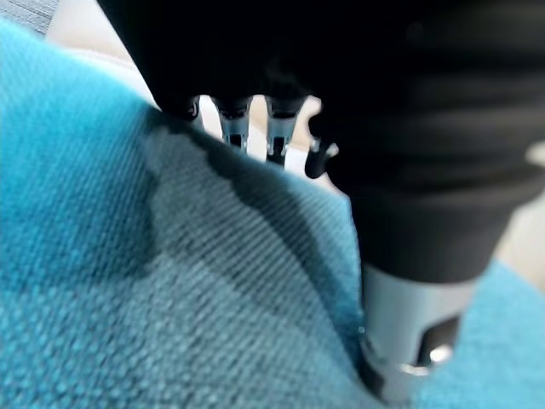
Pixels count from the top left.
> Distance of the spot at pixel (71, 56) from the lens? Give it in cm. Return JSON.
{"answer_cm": 10.7}
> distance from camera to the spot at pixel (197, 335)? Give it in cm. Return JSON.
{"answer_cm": 6.9}
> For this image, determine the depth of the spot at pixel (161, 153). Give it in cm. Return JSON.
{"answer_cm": 10.3}
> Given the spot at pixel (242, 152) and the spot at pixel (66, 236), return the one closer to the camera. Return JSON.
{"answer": "spot at pixel (66, 236)"}
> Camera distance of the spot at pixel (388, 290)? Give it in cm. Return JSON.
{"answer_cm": 6.0}
